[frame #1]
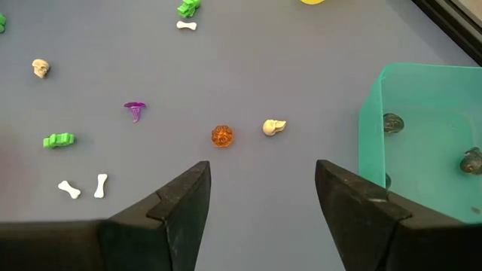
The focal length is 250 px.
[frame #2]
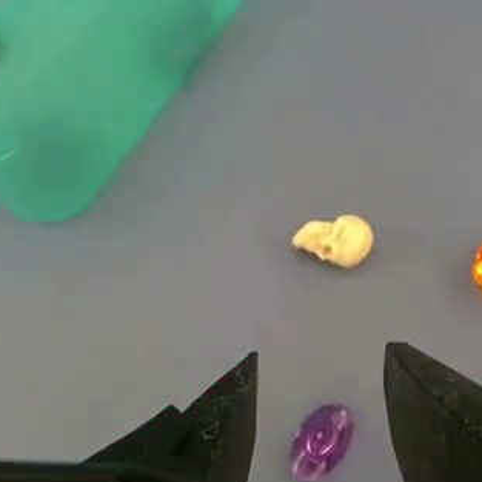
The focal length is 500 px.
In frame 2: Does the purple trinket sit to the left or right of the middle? Right.
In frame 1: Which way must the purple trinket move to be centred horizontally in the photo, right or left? Right.
